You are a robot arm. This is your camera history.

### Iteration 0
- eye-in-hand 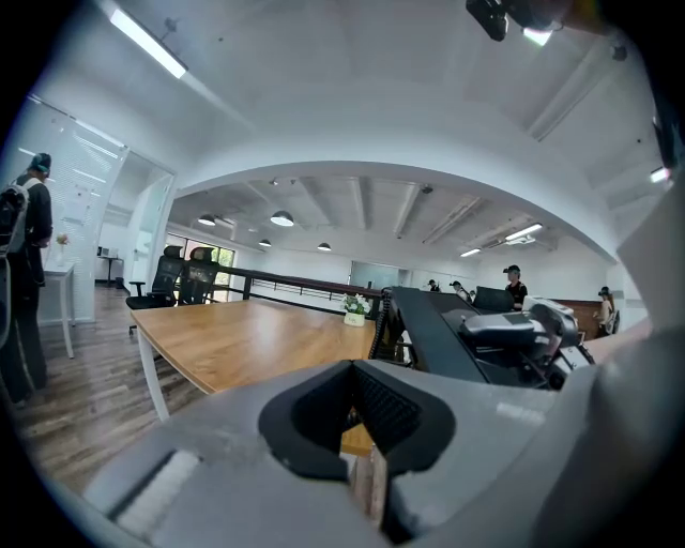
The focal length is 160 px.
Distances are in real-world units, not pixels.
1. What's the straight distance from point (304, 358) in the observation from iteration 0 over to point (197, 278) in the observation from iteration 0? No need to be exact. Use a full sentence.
From point (304, 358) in the observation from iteration 0 to point (197, 278) in the observation from iteration 0 it is 1.7 metres.

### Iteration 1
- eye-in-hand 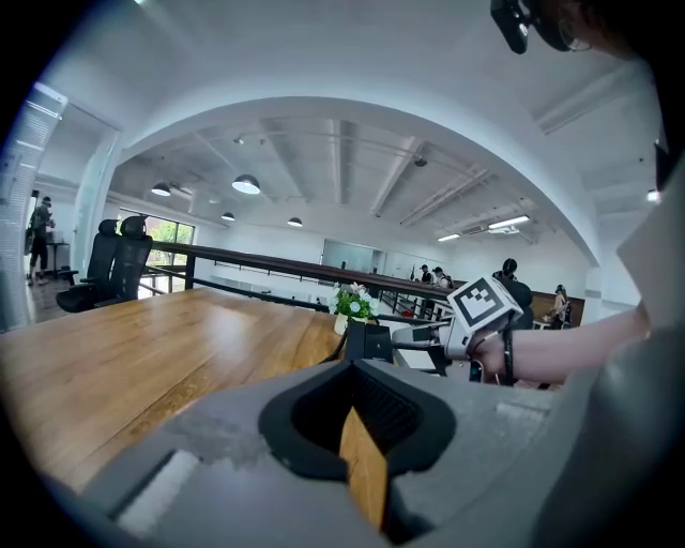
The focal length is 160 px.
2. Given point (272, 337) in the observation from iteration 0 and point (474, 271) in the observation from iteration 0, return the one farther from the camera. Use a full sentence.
Checking point (272, 337) in the observation from iteration 0 against point (474, 271) in the observation from iteration 0, the farther from the camera turns out to be point (474, 271) in the observation from iteration 0.
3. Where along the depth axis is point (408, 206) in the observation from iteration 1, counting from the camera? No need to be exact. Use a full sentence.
Measured from the camera, point (408, 206) in the observation from iteration 1 is 4.7 metres away.
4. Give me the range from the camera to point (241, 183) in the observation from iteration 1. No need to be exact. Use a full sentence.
Looking through the camera, point (241, 183) in the observation from iteration 1 is about 2.4 metres away.
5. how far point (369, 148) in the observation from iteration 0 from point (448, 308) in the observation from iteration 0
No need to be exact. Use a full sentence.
Measured in 3D, the distance from point (369, 148) in the observation from iteration 0 to point (448, 308) in the observation from iteration 0 is 1.8 metres.
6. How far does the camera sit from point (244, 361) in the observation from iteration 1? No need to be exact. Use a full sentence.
Seen from the camera, point (244, 361) in the observation from iteration 1 lies at a depth of 0.3 metres.
